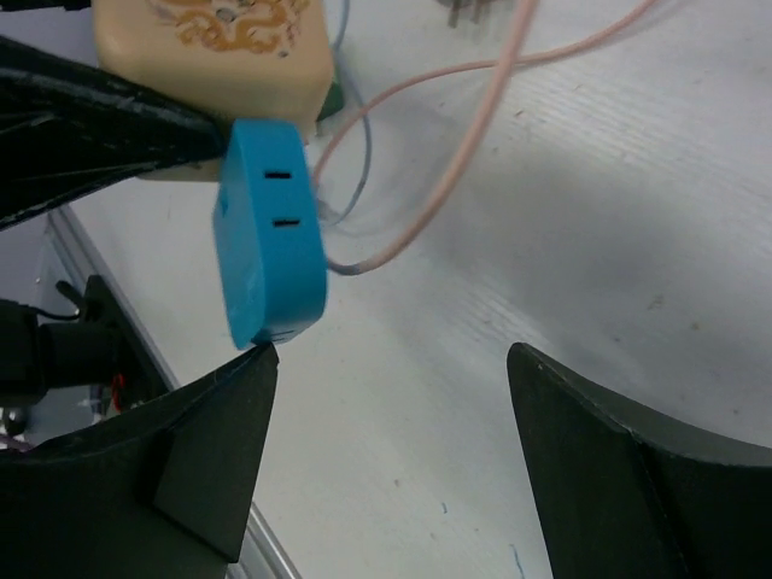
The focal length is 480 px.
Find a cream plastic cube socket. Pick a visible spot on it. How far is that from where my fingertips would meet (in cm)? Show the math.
Where the fingertips would meet: at (391, 354), depth ≈ 14.9 cm
Cream plastic cube socket: at (234, 59), depth ≈ 11.3 cm
Forward = object depth - fingertip depth = 11.3 - 14.9 = -3.6 cm
Right of the fingertips ≈ -3.7 cm
Down from the fingertips ≈ -7.5 cm
Distance = sqrt(forward^2 + right^2 + down^2) = sqrt((-3.6)^2 + (-3.7)^2 + (-7.5)^2) = 9.1 cm
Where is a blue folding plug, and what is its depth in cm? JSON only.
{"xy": [272, 259], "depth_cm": 11.1}
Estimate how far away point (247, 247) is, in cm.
11.8
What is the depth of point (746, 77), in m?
0.160
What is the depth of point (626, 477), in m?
0.074
